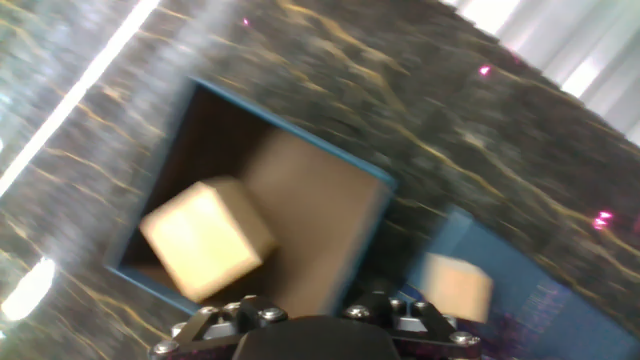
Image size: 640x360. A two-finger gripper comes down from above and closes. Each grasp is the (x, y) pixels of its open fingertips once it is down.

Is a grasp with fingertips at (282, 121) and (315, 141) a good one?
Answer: No

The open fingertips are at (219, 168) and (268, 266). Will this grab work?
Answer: Yes

